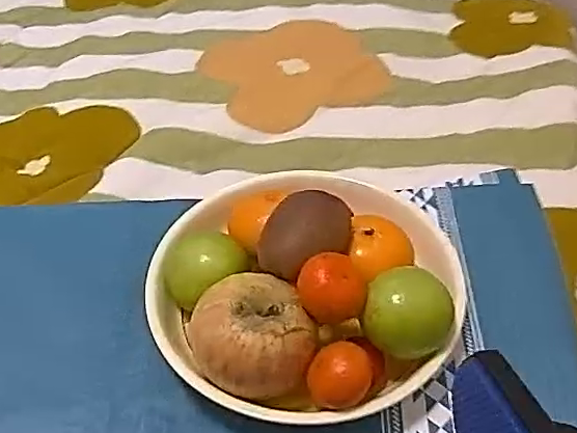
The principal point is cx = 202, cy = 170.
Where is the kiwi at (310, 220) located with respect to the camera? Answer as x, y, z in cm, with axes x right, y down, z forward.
6.1, 2.0, 36.3

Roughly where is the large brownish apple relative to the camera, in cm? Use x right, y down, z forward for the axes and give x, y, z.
2.5, 7.8, 32.0

